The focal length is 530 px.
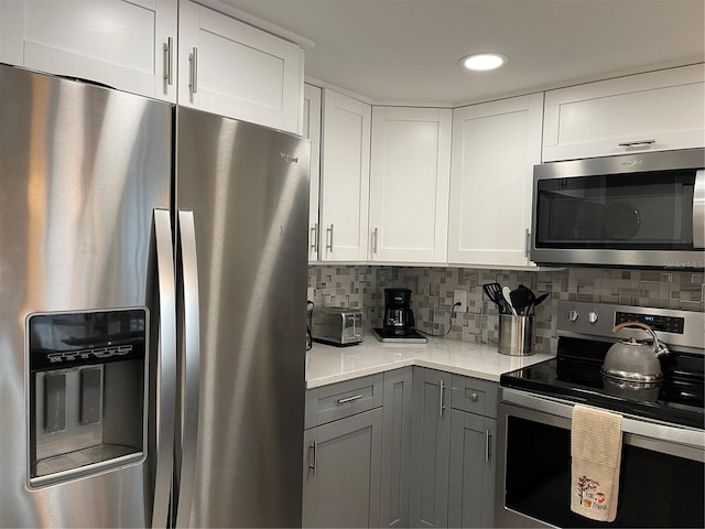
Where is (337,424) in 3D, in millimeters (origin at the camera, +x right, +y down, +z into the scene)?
(-58, 621, 2062)

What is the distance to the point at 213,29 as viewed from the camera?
1655mm

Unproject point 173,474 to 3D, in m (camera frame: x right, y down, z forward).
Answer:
(-0.46, 0.54, 1.36)

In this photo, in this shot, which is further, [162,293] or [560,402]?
[560,402]

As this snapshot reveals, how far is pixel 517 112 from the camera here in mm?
2438

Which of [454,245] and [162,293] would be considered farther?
[454,245]

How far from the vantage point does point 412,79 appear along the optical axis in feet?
7.60

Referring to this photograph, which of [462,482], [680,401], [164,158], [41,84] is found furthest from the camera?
[462,482]

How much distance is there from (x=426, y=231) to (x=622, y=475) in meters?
1.36

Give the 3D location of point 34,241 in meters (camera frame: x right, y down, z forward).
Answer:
(-0.66, -0.05, 1.11)

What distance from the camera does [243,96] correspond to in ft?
5.73

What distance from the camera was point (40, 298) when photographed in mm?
1125

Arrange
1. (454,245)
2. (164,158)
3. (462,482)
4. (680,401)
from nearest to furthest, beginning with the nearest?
(164,158) → (680,401) → (462,482) → (454,245)

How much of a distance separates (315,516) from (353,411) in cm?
41

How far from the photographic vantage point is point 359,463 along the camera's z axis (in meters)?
2.18

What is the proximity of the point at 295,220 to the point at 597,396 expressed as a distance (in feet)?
3.95

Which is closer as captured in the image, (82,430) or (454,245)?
(82,430)

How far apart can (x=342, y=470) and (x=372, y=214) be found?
1203 mm

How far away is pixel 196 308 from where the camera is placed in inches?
53.5

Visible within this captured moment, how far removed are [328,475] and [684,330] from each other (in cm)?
154

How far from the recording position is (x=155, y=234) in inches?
50.9

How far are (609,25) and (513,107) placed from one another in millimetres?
726

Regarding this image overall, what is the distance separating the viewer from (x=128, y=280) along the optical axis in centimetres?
126
